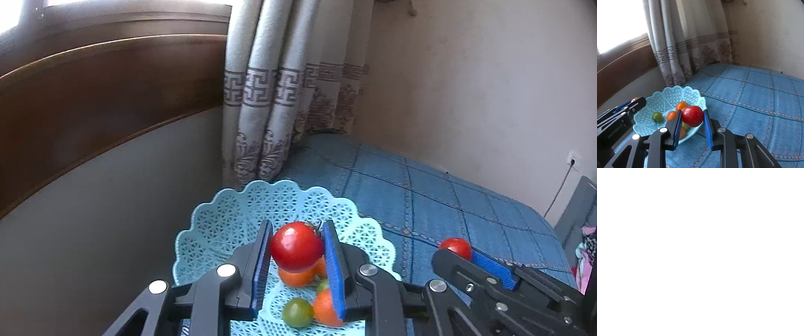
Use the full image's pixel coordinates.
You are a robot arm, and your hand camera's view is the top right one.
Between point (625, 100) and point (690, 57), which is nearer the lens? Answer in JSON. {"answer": "point (625, 100)"}
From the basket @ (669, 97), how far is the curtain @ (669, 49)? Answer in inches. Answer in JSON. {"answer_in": 6.8}
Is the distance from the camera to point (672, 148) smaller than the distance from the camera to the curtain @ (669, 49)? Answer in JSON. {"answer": true}
